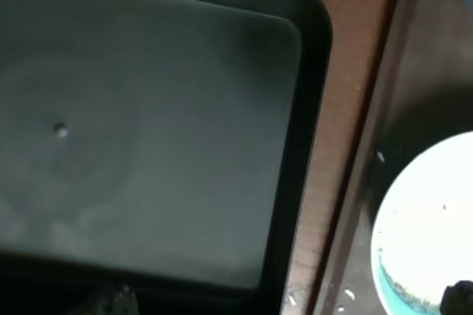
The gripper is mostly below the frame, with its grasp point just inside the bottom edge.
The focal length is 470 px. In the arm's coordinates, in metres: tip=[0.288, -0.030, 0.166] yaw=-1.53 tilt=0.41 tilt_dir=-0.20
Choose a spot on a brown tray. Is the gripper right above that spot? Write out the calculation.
Brown tray: at (457, 85)
Where the gripper would land: (254, 181)
Error right in the picture ≈ 0.119 m
Error up in the picture ≈ 0.057 m
Picture right, in the arm's axes = (cos(yaw), sin(yaw)) = (cos(-1.53), sin(-1.53)) = (0.041, -0.999)
Picture up, in the arm's axes = (-sin(yaw), cos(yaw)) = (0.999, 0.041)
Move = error right × picture right + error up × picture up = 0.119 × (0.041, -0.999) + 0.057 × (0.999, 0.041) = (0.062, -0.117) m
Target = tip + move = (0.288, -0.030) + (0.062, -0.117) = (0.350, -0.147) m
Distance to move = √(0.062² + (-0.117)²) = 0.132 m
Lined up (within 0.02 m)? 0.132 ≥ 0.02, so no
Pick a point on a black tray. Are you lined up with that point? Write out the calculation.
Black tray: at (74, 89)
Where the gripper would land: (254, 181)
Error right in the picture ≈ -0.102 m
Error up in the picture ≈ 0.052 m
Picture right, in the arm's axes = (cos(yaw), sin(yaw)) = (cos(-1.53), sin(-1.53)) = (0.041, -0.999)
Picture up, in the arm's axes = (-sin(yaw), cos(yaw)) = (0.999, 0.041)
Move = error right × picture right + error up × picture up = -0.102 × (0.041, -0.999) + 0.052 × (0.999, 0.041) = (0.048, 0.104) m
Target = tip + move = (0.288, -0.030) + (0.048, 0.104) = (0.336, 0.074) m
Distance to move = √(0.048² + 0.104²) = 0.115 m
Lined up (within 0.02 m)? 0.115 ≥ 0.02, so no
